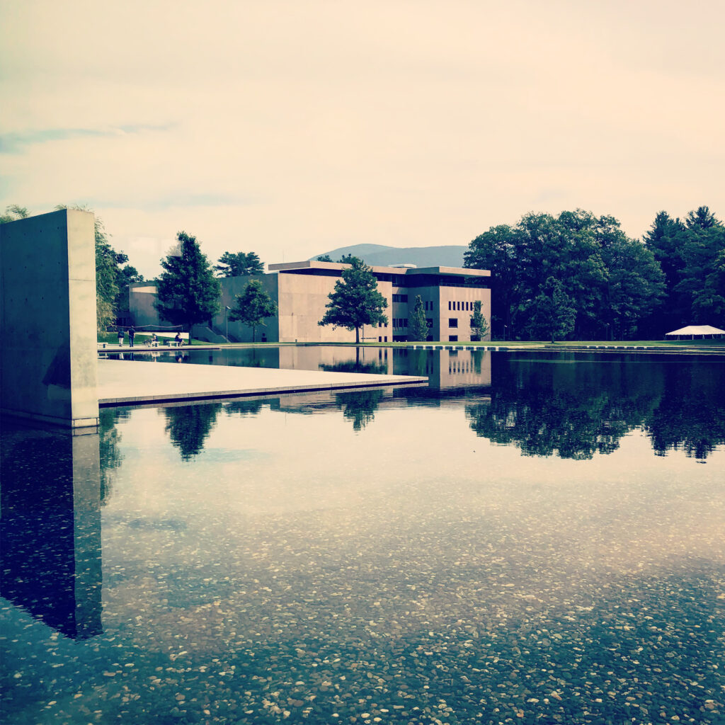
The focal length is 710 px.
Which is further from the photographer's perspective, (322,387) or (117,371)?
(117,371)

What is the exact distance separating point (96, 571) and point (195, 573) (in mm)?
886

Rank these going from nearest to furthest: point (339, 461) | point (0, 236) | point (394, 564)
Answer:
point (394, 564) < point (339, 461) < point (0, 236)

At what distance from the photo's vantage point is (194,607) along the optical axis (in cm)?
528

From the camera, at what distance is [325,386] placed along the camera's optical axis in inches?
925

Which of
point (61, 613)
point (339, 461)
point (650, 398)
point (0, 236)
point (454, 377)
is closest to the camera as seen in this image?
point (61, 613)

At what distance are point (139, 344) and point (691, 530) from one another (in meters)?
73.4

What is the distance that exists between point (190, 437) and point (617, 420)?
925cm

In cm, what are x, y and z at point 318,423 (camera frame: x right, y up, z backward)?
(-95, -132, -1530)

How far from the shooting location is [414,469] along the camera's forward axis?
1038 centimetres

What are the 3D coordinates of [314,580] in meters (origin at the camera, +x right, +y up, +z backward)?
(-0.39, -1.79, -5.83)

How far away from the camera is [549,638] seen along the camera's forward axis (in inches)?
188

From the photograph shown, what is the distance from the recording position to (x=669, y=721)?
3.79 meters

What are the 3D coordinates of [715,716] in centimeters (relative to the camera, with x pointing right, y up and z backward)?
(191, -192, -384)

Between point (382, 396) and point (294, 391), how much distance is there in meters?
2.94

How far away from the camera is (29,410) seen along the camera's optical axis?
16.4 meters

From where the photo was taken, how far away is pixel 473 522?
7.56 m

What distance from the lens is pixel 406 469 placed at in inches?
410

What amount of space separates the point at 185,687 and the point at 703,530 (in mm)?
5434

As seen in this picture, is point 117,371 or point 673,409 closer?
point 673,409

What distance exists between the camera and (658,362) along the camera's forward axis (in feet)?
142

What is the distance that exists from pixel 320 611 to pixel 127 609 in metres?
1.44
